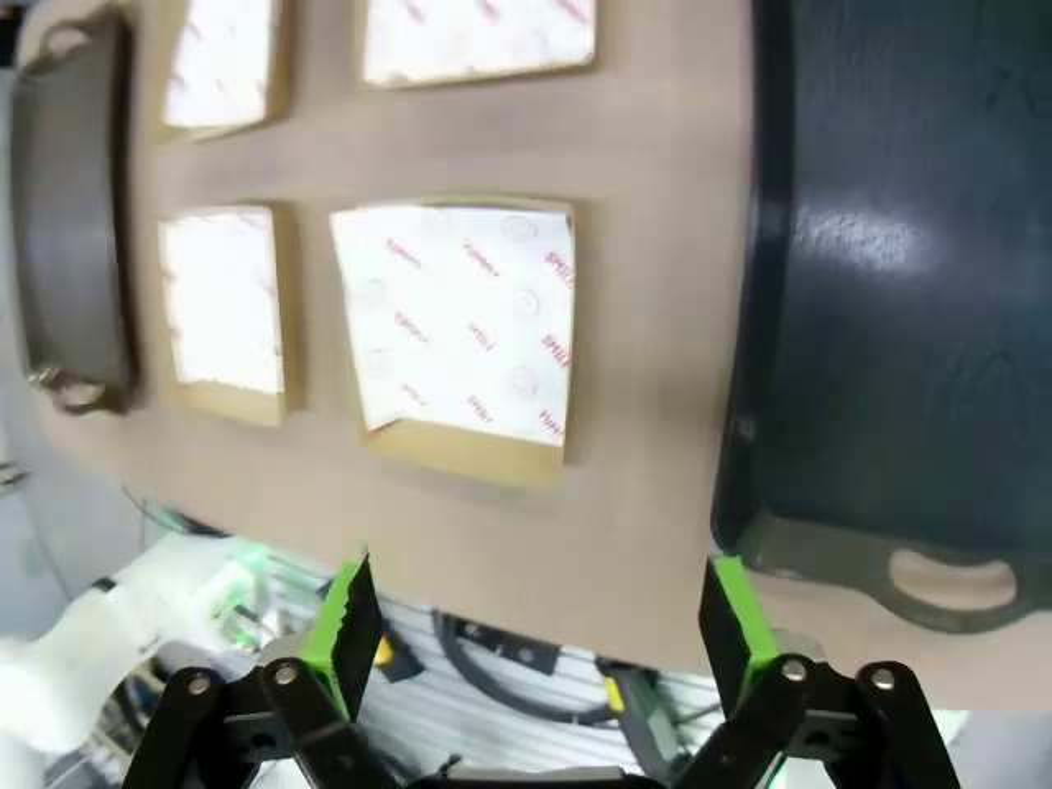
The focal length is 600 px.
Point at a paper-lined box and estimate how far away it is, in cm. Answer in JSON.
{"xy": [467, 336], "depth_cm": 33.0}
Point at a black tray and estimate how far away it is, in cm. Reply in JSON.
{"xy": [895, 295], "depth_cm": 23.4}
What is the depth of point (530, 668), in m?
0.587
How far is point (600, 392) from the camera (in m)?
0.311
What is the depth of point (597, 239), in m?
0.286
